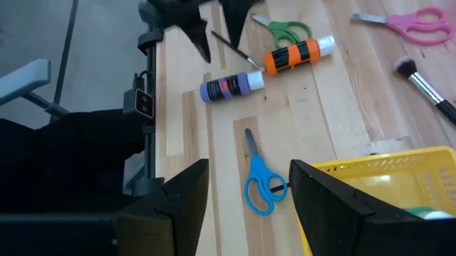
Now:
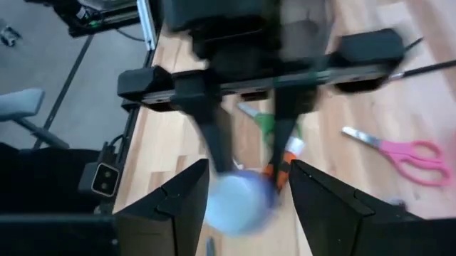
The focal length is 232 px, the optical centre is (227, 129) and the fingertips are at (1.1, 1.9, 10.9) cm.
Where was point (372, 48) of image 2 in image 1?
out of view
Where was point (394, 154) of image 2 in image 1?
[400, 25]
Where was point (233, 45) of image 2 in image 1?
out of view
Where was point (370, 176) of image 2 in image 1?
[379, 50]
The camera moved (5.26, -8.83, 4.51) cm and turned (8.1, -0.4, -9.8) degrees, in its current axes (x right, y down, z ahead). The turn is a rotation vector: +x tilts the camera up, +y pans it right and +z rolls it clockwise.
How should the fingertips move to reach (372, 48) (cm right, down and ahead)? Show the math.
In image 1: out of view, so can't triangulate
Depth by eye ≈ 11.1 cm
Right of the camera = (x − centre x) × depth ÷ focal length = (372 − 227) × 11.1 ÷ 232 = 6.9 cm
Down from the camera = (y − centre y) × depth ÷ focal length = (48 − 129) × 11.1 ÷ 232 = -3.9 cm
Offset = (right, down, depth) − fingertips = (6.9, -3.9, 11.1) − (1.1, 1.9, 10.9) = (5.8, -5.8, 0.2) cm
Between the fingers? no
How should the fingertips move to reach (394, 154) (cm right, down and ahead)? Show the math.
In image 1: (400, 25)
Lens distortion: small
Corrected for the turn = (400, 25) rotated by (-8.1, 0.4, 9.8) degrees = (407, 91)
Parallax in y = 91 − 154 = -63 px
Pixels from centre = 91 − 129 = -38 px
Depth = (focal length × move down − pixels from centre × move ahead) ÷ parallax = (232 × (-8.83) − (-38) × 4.51) ÷ (-63) = (-2048.56 − (-171.38)) ÷ (-63) = -1877.18 ÷ (-63) = 29.8 cm
Right of the camera ≈ 21.6 cm
Down from the camera ≈ 3.3 cm
Offset = (right, down, depth) − fingertips = (21.6, 3.3, 29.8) − (1.1, 1.9, 10.9) = (20.5, 1.4, 18.9) cm
Between the fingers? no
